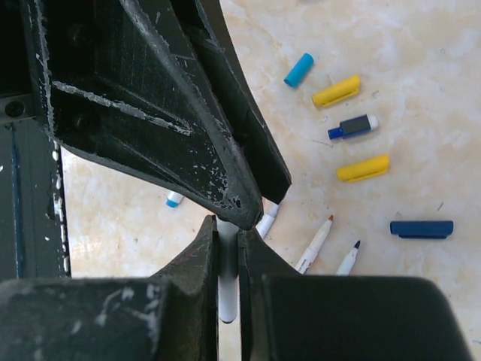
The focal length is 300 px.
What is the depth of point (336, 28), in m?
0.269
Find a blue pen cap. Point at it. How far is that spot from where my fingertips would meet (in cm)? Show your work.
Where the fingertips would meet: pixel (233, 223), depth ≈ 14.9 cm
Blue pen cap: pixel (301, 68), depth ≈ 26.5 cm
Ahead = object depth − fingertip depth = 26.5 − 14.9 = 11.6 cm
Right of the fingertips ≈ 5.9 cm
Down from the fingertips ≈ -12.4 cm
Distance = √(ahead² + right² + down²) = √(11.6² + 5.9² + (-12.4)²) = 18.0 cm
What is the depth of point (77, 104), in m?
0.102
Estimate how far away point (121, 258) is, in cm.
30.1
